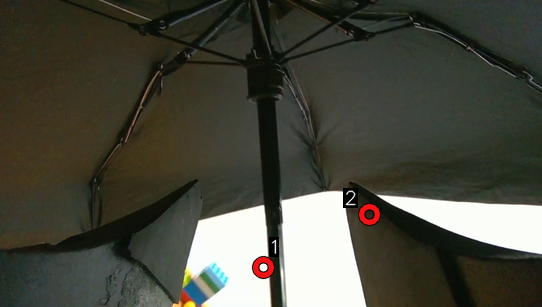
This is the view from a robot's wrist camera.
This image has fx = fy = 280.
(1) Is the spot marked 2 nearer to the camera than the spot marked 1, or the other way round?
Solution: the spot marked 2
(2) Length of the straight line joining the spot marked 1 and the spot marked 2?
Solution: 0.777 m
